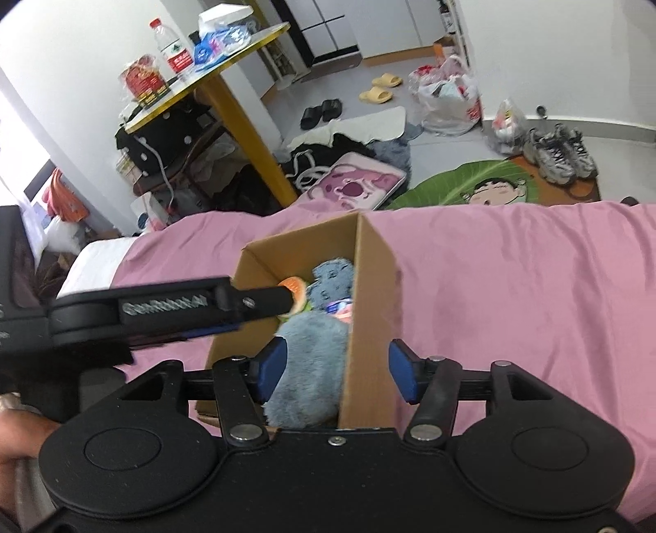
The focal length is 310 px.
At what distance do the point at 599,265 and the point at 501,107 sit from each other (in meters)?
0.94

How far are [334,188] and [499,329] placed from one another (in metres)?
0.89

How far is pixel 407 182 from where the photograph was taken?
1.11m

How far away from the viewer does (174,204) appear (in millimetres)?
1232

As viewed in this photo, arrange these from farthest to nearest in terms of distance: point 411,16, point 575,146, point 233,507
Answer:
1. point 411,16
2. point 575,146
3. point 233,507

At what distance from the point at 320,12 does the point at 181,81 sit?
2313mm

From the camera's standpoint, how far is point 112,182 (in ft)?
3.83

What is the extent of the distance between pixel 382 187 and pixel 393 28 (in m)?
1.66

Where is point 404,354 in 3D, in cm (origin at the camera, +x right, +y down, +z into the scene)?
(2.5, 3.0, 10.7)

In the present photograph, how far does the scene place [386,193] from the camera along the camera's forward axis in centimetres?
103.1

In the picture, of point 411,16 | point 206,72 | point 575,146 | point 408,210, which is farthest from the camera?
point 411,16

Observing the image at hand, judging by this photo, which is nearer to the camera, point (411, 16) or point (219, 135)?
point (219, 135)

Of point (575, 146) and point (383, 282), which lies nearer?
point (383, 282)

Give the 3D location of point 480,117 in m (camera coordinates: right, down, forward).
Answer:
(0.631, -0.679, 1.118)

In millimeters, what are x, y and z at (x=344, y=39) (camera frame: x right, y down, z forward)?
(65, -2172, 2257)

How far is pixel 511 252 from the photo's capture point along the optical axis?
0.31 metres

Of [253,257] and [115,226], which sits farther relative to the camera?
[115,226]

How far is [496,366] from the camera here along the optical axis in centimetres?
8.4

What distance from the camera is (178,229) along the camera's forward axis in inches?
23.28

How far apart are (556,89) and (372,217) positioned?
1.12m

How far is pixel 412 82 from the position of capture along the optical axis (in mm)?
1357

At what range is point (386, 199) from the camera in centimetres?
106.8

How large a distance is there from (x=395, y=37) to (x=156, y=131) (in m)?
1.83
